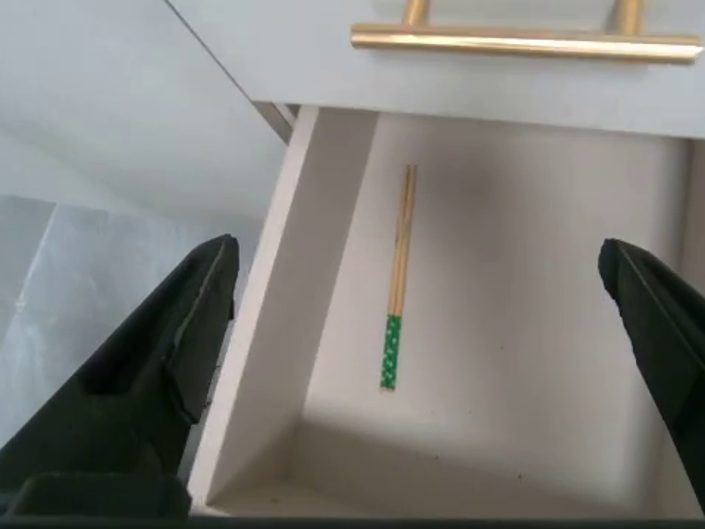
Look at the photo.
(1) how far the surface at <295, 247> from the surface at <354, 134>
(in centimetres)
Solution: 13.1 cm
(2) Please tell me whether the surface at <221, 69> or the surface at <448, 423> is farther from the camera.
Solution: the surface at <448, 423>
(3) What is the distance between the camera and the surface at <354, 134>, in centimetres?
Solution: 45.2 cm
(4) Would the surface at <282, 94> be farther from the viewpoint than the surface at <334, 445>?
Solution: nope
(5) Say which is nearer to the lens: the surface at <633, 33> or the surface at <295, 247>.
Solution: the surface at <633, 33>
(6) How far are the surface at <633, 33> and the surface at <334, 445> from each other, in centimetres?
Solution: 39.8 cm
